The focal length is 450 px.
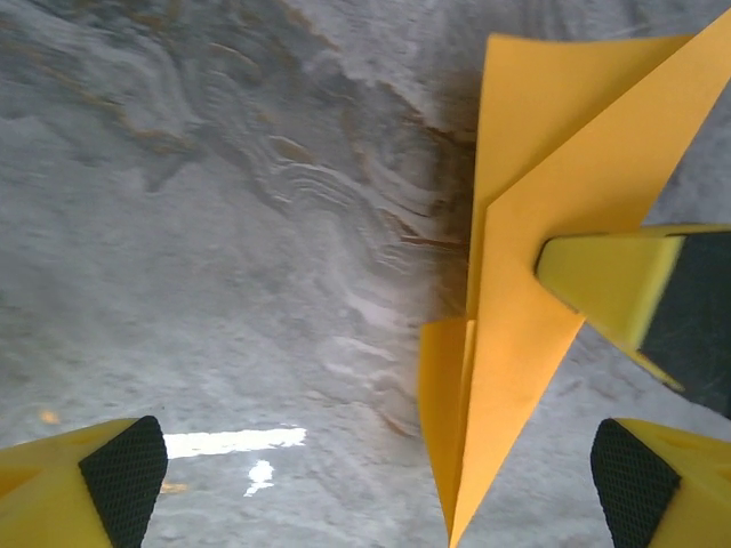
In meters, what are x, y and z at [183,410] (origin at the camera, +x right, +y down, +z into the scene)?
(-0.055, 0.040, 0.131)

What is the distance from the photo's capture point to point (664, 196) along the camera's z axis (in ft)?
0.990

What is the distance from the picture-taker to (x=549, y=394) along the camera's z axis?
255mm

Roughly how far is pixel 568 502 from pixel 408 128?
10.51 inches

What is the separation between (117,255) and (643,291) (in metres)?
0.145

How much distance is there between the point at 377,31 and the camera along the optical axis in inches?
5.85

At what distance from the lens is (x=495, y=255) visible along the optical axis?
151mm

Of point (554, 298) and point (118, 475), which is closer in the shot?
point (118, 475)

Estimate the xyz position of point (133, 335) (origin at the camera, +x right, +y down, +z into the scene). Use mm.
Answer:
(-64, 16, 119)

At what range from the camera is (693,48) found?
0.452ft

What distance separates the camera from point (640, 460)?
0.078 m

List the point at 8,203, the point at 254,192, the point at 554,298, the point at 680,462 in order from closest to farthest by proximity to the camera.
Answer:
the point at 680,462 → the point at 8,203 → the point at 254,192 → the point at 554,298

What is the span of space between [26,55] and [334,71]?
0.260 feet

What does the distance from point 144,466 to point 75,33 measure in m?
0.097

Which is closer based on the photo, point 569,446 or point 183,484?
point 183,484

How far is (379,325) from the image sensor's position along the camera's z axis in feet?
0.559

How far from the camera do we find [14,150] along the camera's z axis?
0.099 meters
